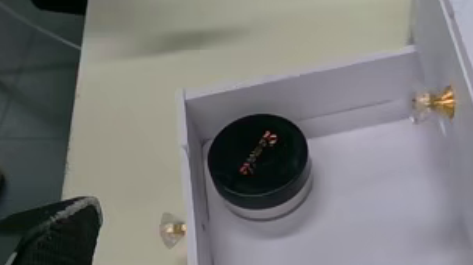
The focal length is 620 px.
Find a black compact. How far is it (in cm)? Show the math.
Location: (258, 158)
Endpoints: (252, 116), (267, 218)
Size in the image = sqrt((267 - 252)**2 + (218 - 116)**2) = 103 px
Actual size ~ 5.5 cm
Depth = focal length * actual size / size in the image = 620 * 5.5 / 103 = 33.1 cm
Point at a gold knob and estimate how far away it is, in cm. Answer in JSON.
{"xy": [172, 225], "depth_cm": 31.1}
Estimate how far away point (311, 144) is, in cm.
35.0
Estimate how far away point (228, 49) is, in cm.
42.0
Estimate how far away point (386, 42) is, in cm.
41.0
